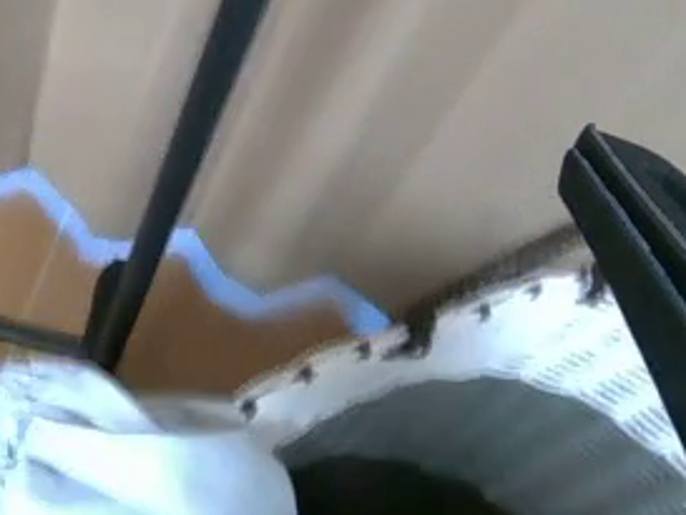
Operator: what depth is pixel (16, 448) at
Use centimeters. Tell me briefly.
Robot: Approximately 29.3 cm.
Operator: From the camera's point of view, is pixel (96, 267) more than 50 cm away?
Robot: yes
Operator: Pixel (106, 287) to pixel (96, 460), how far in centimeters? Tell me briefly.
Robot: Close to 54.9 cm.
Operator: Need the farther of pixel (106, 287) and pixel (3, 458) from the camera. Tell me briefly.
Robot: Pixel (106, 287), I'd say.
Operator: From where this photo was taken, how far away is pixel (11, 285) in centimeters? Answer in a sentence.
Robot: I'd estimate 80.9 cm.
